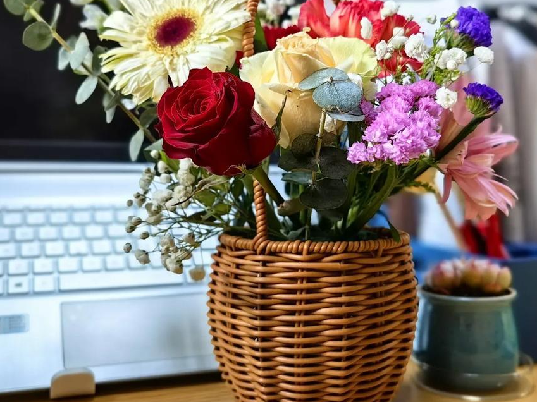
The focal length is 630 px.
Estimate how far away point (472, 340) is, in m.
0.526
